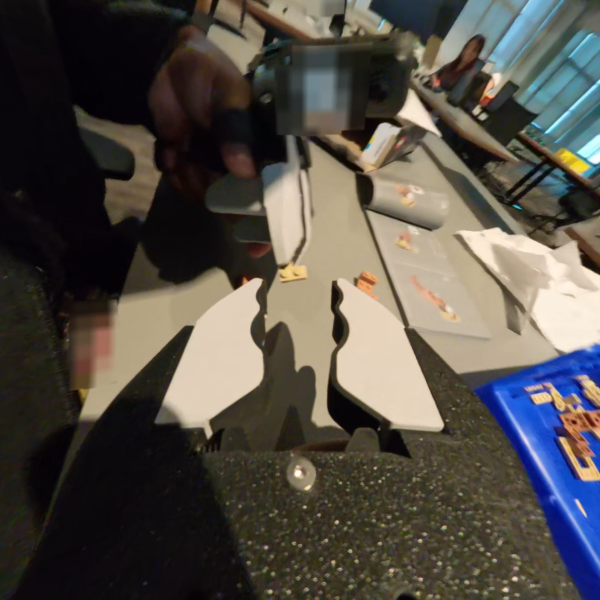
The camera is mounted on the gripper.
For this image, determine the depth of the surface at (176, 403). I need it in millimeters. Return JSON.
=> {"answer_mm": 66}
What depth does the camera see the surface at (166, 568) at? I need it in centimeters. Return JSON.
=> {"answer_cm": 3.8}
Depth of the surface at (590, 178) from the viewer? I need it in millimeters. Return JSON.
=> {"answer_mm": 3326}
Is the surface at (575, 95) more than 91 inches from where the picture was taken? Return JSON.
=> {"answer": true}
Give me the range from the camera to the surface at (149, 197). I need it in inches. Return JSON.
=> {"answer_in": 48.9}
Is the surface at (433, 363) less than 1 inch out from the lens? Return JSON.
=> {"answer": false}
